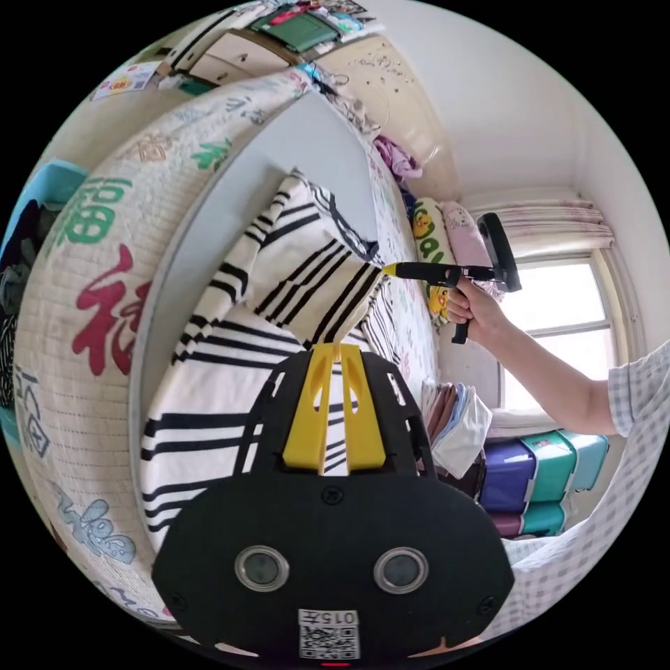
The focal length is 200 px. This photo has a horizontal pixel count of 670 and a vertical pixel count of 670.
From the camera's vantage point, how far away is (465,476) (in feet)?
2.12

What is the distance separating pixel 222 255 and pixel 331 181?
0.32 m

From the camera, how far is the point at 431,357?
3.284ft

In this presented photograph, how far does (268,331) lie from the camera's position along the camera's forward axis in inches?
6.80

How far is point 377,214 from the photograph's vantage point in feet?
1.79

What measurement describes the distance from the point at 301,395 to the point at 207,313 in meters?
0.10

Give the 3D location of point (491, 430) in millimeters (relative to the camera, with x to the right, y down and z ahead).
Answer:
(922, 526, 878)

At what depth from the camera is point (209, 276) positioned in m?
0.13

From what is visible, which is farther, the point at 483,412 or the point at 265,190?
the point at 483,412

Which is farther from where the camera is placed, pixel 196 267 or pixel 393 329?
pixel 393 329

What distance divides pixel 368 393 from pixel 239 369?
0.358 ft

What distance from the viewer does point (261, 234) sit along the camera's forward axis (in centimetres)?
16.0

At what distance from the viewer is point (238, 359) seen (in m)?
0.15

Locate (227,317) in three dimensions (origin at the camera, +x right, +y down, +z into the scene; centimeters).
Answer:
(-8.7, -2.0, 14.2)

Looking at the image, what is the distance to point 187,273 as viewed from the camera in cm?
11.8

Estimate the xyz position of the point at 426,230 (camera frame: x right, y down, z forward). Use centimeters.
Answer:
(53.9, -66.8, 99.1)

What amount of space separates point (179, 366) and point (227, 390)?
4.1 centimetres

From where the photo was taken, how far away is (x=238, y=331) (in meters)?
0.15

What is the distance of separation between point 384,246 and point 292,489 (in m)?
0.61

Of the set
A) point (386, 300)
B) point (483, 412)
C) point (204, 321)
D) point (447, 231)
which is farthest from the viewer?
point (447, 231)

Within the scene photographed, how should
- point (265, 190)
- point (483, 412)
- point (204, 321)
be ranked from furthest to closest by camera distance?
point (483, 412), point (265, 190), point (204, 321)

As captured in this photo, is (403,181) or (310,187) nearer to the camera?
(310,187)

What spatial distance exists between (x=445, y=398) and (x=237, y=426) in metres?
0.73
